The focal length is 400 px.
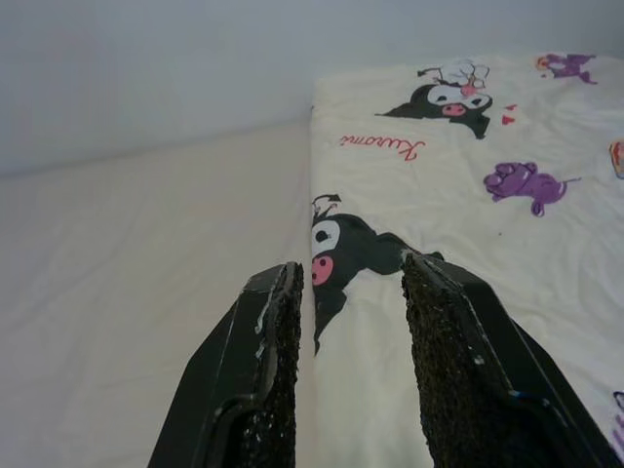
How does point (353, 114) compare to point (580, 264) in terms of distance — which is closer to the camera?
point (580, 264)

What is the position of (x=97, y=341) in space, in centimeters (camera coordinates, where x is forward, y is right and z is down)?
(50.9, -28.0, 13.8)

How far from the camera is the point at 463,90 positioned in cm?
75.2

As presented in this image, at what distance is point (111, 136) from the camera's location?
89.4 centimetres

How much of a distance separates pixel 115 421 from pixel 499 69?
860mm

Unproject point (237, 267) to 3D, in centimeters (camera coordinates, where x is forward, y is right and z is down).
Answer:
(56.5, -11.1, 4.7)

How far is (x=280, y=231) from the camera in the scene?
1.983 ft

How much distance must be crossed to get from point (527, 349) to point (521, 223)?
0.464 meters

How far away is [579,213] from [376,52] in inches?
21.07

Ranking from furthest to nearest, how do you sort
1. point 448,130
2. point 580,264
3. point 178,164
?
1. point 178,164
2. point 448,130
3. point 580,264

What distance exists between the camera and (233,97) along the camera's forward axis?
34.01 inches

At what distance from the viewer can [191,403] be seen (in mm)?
61

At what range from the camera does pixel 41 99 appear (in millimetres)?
840

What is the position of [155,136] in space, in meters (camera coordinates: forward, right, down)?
(0.898, -0.364, -0.225)

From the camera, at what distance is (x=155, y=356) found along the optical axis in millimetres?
477

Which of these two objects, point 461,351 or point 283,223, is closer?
point 461,351

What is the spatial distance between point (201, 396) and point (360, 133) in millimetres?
690

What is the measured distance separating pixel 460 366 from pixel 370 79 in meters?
0.843

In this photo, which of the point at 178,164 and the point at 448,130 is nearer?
the point at 448,130

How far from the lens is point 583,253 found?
424 mm

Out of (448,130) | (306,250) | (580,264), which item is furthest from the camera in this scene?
(448,130)

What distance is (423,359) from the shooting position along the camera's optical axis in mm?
93

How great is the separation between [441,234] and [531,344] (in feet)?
1.437
